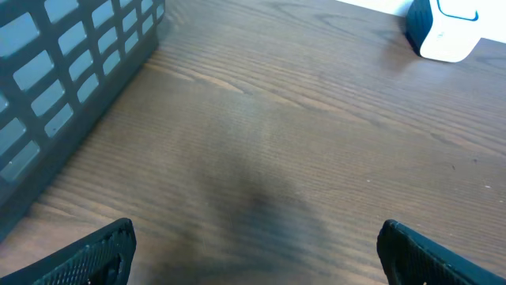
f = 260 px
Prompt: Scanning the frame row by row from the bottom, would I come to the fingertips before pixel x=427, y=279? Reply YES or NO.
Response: NO

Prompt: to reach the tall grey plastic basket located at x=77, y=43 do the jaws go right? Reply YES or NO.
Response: NO

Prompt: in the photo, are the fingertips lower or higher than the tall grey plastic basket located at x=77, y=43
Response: lower

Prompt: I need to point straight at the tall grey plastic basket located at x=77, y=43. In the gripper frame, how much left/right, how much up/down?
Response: left: 119 mm / up: 57 mm

